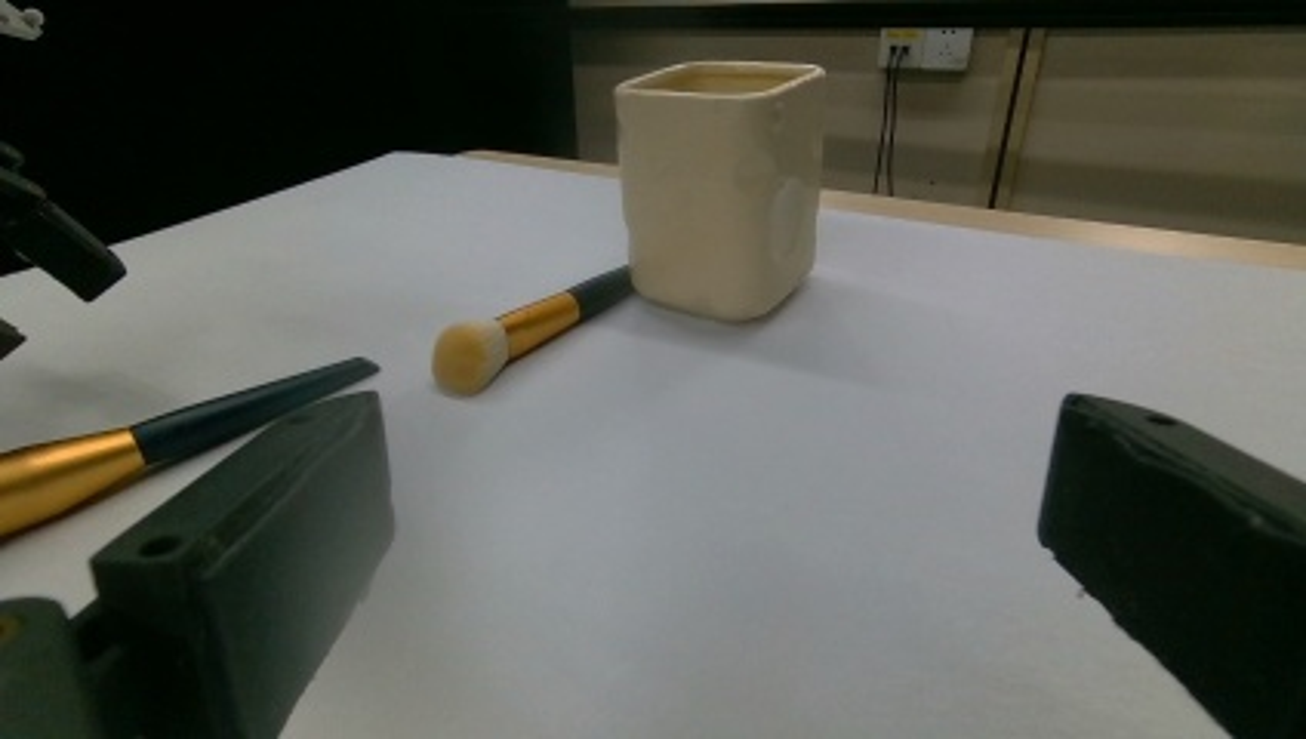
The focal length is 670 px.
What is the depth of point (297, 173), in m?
1.128
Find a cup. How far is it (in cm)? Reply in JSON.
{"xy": [719, 118], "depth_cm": 27.5}
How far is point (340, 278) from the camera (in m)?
0.417
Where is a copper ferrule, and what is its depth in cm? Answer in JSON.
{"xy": [56, 472], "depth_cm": 23.6}
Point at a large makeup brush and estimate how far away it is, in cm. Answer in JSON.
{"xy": [478, 346], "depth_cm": 28.9}
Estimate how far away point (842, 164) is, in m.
1.516
